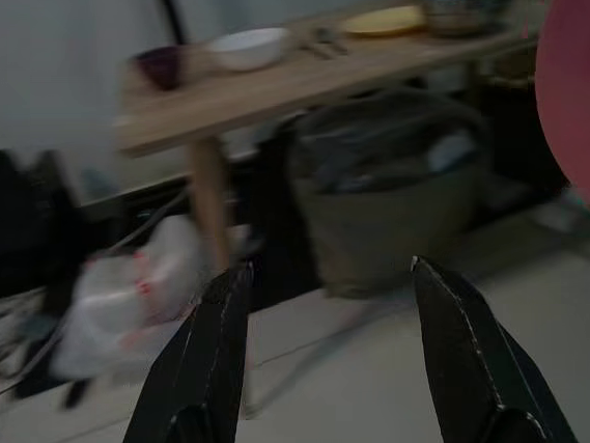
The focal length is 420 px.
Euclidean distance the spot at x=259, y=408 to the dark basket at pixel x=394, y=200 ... 55 cm
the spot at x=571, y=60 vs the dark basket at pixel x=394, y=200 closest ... the spot at x=571, y=60
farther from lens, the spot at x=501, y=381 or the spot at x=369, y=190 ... the spot at x=369, y=190
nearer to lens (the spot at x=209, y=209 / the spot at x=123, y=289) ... the spot at x=209, y=209
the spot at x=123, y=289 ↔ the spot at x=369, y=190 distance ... 66 cm
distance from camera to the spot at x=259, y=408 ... 93 cm
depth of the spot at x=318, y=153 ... 103 cm
